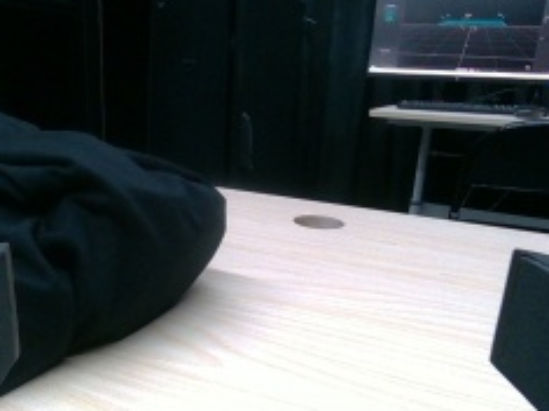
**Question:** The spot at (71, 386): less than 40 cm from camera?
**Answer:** Yes.

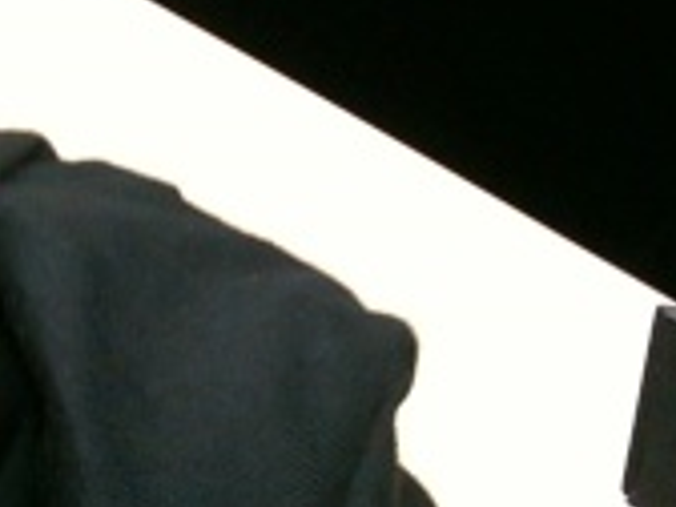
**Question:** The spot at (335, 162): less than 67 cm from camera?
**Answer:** Yes.

